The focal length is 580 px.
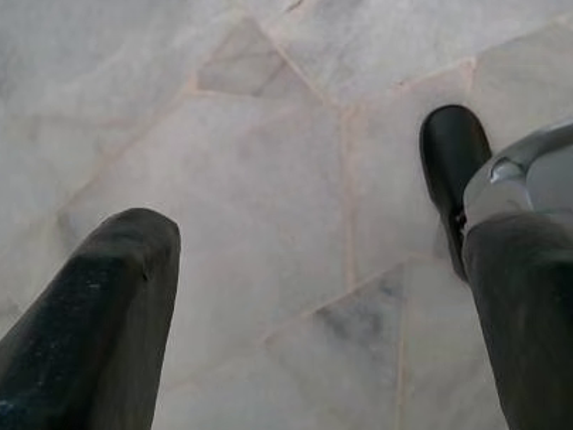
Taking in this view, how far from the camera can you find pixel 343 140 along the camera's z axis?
0.629 meters

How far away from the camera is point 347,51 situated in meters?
0.620

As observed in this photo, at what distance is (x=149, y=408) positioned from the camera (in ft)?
0.270

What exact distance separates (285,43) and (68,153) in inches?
11.48

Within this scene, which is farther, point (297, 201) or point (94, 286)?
point (297, 201)

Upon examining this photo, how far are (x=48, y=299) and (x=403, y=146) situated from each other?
1.902 ft

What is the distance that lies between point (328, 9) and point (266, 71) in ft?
0.313

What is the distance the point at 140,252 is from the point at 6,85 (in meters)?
0.714

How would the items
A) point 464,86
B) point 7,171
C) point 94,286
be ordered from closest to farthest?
point 94,286
point 464,86
point 7,171

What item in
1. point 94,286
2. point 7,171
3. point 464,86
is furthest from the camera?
point 7,171

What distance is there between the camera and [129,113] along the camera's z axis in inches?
26.26

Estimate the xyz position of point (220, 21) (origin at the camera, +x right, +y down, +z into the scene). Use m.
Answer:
(-0.076, -0.218, 0.639)

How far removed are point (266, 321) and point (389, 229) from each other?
0.581 feet

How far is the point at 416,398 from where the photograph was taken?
648 millimetres

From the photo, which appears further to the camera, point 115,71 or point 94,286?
point 115,71

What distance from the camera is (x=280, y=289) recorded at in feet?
2.159

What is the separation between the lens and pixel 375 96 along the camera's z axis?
61.9cm

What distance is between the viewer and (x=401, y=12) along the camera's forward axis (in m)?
0.608

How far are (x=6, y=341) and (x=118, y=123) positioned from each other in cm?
64.3

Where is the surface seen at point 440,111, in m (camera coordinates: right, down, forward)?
(0.163, -0.110, 0.603)

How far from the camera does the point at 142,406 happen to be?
0.254 feet

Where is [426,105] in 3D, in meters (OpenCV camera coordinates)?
(0.150, -0.118, 0.612)

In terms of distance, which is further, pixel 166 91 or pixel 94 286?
pixel 166 91
